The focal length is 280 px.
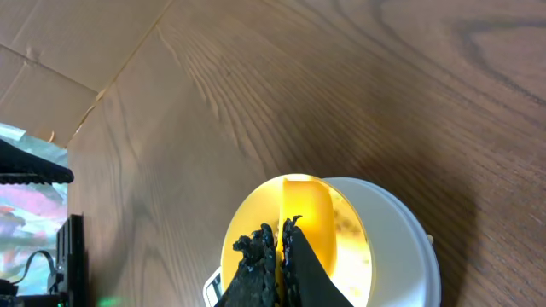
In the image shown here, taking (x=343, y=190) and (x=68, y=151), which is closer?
(x=343, y=190)

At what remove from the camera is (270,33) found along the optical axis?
433 mm

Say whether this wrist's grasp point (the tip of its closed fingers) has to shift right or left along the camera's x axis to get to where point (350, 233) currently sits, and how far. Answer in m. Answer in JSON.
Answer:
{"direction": "right", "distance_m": 0.049}

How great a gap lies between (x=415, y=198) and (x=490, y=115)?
0.088 metres

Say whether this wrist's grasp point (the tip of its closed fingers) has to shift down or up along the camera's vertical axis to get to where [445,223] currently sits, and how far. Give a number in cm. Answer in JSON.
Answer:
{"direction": "down", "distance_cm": 2.0}

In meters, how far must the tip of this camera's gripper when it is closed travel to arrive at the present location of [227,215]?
0.262

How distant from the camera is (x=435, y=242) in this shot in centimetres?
21.0

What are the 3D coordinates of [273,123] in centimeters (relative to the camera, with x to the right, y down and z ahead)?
(0.4, -3.7, 35.8)

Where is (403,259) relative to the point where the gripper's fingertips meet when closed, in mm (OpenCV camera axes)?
(90, 38, 90)

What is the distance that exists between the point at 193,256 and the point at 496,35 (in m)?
0.397

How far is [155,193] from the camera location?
46.0 cm

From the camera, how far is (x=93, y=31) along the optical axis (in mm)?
709

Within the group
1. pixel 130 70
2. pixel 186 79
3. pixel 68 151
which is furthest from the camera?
pixel 68 151

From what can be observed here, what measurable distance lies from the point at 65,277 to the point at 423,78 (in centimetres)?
62.4

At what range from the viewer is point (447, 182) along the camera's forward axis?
0.220 meters

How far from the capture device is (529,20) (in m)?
0.229

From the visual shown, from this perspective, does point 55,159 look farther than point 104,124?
Yes

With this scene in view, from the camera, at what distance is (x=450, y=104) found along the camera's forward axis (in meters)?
0.241

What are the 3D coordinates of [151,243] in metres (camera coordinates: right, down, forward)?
(-0.180, 0.139, 0.418)

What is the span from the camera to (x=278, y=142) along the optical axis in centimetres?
34.1

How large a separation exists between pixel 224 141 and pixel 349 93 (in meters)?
0.187

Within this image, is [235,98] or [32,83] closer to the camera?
[235,98]

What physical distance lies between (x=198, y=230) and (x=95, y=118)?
0.604 m

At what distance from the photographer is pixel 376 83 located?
11.47 inches

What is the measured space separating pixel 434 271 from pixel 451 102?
0.144 meters

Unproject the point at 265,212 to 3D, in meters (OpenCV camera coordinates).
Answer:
(-0.004, 0.052, 0.237)

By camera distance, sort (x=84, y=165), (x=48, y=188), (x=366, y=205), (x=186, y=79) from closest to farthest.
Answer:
1. (x=366, y=205)
2. (x=186, y=79)
3. (x=84, y=165)
4. (x=48, y=188)
